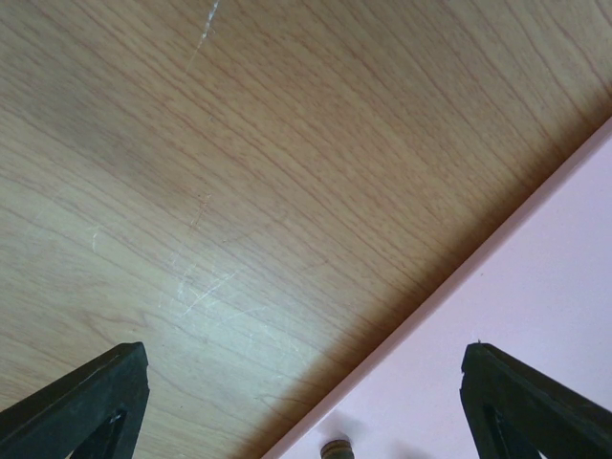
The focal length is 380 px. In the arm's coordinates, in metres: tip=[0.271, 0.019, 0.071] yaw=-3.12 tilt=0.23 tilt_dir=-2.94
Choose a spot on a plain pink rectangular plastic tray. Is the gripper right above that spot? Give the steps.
Plain pink rectangular plastic tray: pixel (530, 295)
Where the gripper would land: (272, 262)
Offset right in the picture ≈ 0.125 m
Offset up in the picture ≈ -0.031 m
Picture right, in the arm's axes = (cos(yaw), sin(yaw)) = (cos(-3.12), sin(-3.12)) = (-1.000, -0.022)
Picture up, in the arm's axes = (-sin(yaw), cos(yaw)) = (0.022, -1.000)
Move = offset right · picture right + offset up · picture up = 0.125 · (-1.000, -0.022) + (-0.031) · (0.022, -1.000) = (-0.126, 0.028) m
Goal = tip + move = (0.271, 0.019) + (-0.126, 0.028) = (0.145, 0.047) m
Length of the move = √((-0.126)² + 0.028²) = 0.129 m
Lined up (within 0.02 m)? 0.129 ≥ 0.02, so no
